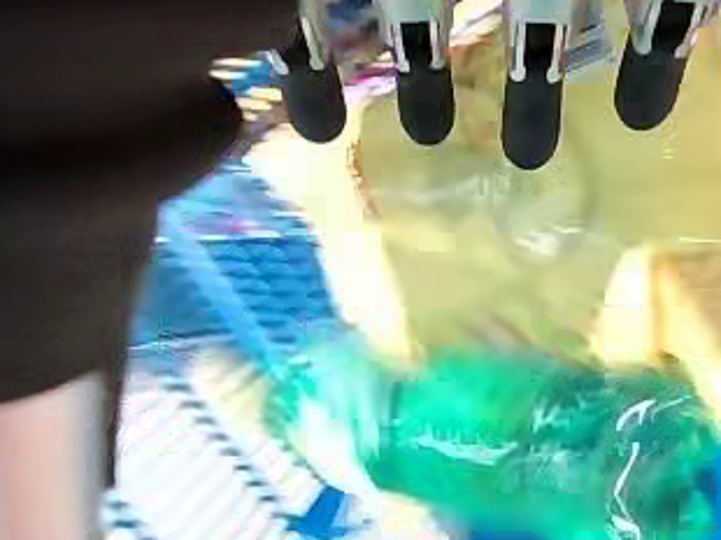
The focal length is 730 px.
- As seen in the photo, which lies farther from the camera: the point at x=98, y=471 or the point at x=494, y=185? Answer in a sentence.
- The point at x=494, y=185 is deeper.
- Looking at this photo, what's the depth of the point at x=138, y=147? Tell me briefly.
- Roughly 2.6 inches.
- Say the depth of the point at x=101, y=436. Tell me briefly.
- Approximately 3.3 inches.
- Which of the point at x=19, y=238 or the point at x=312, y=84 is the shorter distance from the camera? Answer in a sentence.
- Pretty sure it's the point at x=19, y=238.
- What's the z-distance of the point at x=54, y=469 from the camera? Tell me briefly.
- Maybe 3.2 inches.
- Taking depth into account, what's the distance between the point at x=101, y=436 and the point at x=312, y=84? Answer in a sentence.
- The distance is about 4.6 inches.
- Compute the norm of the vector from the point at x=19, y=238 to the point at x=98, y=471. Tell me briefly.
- Around 1.3 inches, point to point.
